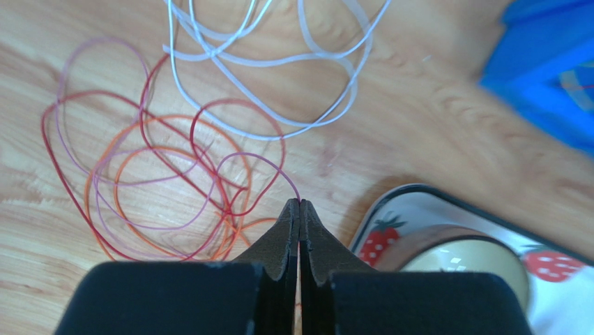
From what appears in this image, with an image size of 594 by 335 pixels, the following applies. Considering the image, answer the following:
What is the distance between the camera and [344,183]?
264mm

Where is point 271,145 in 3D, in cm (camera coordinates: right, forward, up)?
(-2.5, 24.7, 2.0)

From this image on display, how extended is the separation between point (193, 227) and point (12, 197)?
135 mm

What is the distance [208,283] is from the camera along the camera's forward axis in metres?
0.032

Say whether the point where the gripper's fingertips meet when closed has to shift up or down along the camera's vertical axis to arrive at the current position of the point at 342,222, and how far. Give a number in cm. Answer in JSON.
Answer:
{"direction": "down", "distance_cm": 2.9}

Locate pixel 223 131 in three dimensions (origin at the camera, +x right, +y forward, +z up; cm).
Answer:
(-6.2, 23.8, 3.1)

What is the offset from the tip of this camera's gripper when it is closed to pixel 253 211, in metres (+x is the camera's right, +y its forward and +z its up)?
(-0.040, 0.109, -0.017)

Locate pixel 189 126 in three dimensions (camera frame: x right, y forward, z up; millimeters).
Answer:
(-88, 234, 34)

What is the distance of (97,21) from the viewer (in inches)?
8.21

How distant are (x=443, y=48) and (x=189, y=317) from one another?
277 millimetres

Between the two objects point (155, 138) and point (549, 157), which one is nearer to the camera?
point (155, 138)

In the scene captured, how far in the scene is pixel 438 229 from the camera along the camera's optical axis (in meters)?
0.230

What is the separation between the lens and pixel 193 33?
218 millimetres

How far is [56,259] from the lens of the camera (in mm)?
244

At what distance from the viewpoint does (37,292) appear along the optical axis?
0.248 meters

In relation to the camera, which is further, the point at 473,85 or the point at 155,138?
the point at 473,85

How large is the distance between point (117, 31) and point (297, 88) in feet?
0.441

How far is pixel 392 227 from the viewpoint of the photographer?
27.6 centimetres

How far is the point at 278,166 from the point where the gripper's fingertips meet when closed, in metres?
0.106

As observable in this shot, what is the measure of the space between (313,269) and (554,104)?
23.5cm

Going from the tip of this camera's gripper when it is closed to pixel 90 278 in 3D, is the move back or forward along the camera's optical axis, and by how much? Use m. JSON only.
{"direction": "back", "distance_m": 0.117}

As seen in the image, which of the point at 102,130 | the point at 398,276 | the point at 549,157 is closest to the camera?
the point at 398,276

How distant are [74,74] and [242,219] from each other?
16.4 centimetres

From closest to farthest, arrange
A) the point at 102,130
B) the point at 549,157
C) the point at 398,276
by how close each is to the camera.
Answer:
the point at 398,276 < the point at 102,130 < the point at 549,157

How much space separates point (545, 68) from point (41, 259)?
1.290ft

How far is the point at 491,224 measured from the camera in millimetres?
280

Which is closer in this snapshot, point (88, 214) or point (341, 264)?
point (341, 264)
